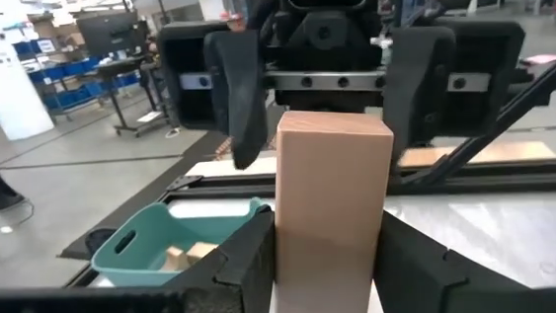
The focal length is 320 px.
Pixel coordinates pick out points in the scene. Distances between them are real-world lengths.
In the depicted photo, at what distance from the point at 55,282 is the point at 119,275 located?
217.5 centimetres

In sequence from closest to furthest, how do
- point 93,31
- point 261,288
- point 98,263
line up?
1. point 261,288
2. point 98,263
3. point 93,31

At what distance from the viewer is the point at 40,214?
9.969ft

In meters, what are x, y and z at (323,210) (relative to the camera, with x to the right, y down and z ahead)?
(0.013, 0.015, 0.088)

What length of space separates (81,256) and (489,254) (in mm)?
2569

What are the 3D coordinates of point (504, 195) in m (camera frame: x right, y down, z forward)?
(0.361, 0.061, 0.487)

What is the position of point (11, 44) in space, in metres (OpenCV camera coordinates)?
(-3.905, -1.634, 4.896)

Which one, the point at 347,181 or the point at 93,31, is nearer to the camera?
the point at 347,181

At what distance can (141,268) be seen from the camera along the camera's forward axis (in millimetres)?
480

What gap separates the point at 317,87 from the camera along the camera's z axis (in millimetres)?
177

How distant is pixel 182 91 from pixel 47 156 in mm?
5586

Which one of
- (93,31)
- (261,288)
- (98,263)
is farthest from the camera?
(93,31)

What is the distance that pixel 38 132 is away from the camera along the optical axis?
5450 millimetres

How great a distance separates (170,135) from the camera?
4501 mm

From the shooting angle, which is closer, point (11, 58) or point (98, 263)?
point (98, 263)

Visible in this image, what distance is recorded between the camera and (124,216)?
8.760 feet

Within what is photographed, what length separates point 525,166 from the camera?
503 millimetres

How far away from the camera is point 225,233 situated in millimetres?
504

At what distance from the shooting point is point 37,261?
2.346 meters

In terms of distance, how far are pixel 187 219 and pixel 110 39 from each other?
14.947 ft

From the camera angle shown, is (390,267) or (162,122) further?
(162,122)

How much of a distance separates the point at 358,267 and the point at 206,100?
0.398ft

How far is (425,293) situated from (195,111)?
0.147 metres
